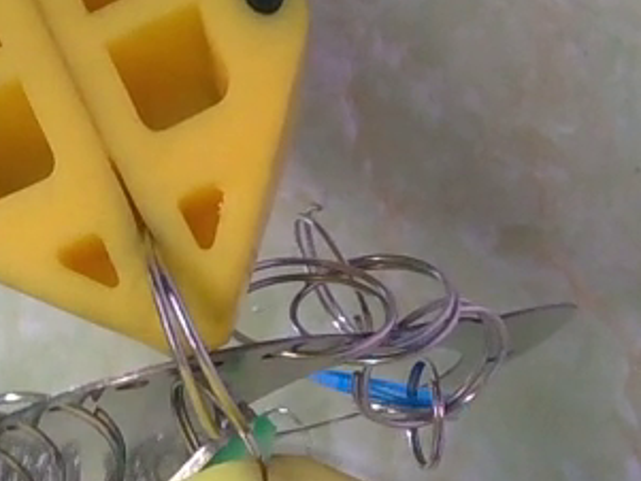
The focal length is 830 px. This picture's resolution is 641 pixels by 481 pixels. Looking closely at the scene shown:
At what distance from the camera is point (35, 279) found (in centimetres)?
8.3

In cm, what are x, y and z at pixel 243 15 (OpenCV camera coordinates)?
(-0.8, -2.3, 8.3)

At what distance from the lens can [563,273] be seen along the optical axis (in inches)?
11.68

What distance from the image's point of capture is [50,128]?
80 mm

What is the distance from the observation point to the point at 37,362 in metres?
0.263

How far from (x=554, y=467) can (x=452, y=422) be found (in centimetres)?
3.4

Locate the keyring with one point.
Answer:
(184, 335)

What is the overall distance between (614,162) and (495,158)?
0.147ft

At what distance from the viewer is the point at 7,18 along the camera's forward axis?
0.077m

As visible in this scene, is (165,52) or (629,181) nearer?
(165,52)

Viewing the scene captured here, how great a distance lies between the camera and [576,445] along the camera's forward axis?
0.277m

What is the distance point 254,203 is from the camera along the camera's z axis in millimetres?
87

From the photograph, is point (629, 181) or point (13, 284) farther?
point (629, 181)

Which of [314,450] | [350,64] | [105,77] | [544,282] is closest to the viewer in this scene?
[105,77]

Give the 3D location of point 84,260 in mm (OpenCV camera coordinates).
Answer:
(-25, 2, 86)

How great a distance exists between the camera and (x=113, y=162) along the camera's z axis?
83mm

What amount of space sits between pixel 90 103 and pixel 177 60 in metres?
0.012
